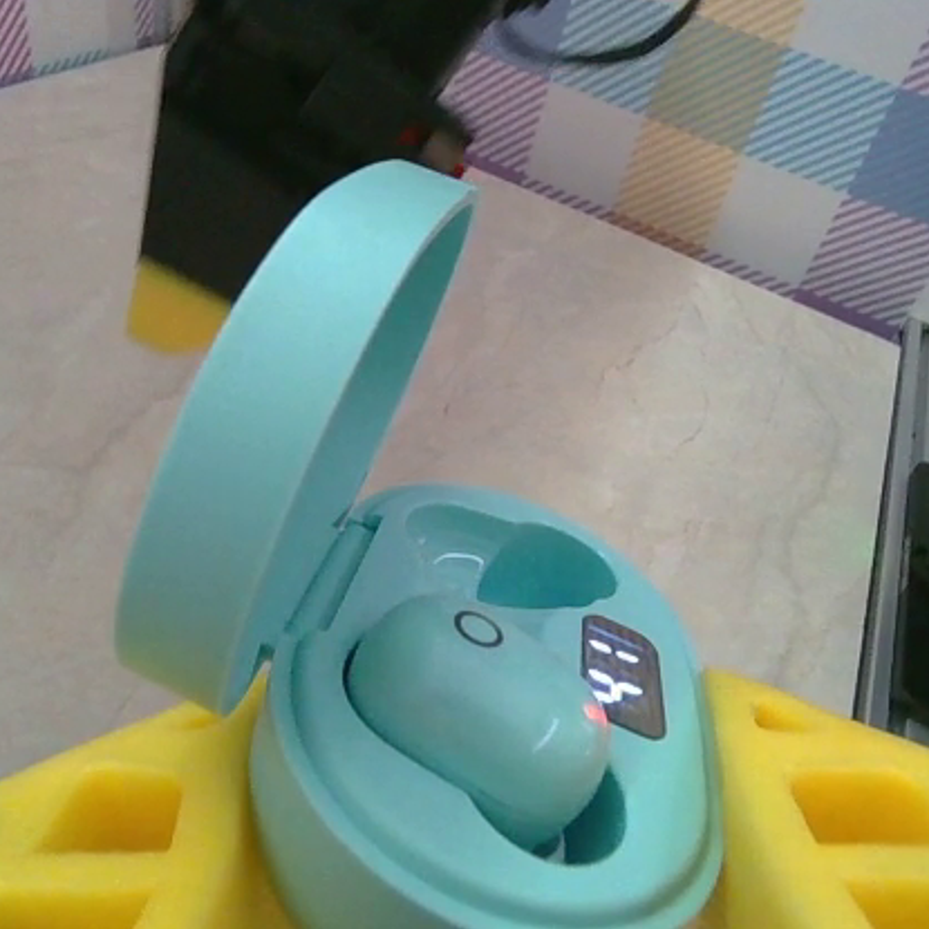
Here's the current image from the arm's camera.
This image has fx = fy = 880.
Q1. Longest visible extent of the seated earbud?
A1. 0.8 inches, roughly.

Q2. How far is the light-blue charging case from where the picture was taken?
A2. Approximately 2.3 inches.

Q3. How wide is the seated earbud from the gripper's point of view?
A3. Probably around 0.5 inches.

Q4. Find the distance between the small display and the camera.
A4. Roughly 3.2 inches.

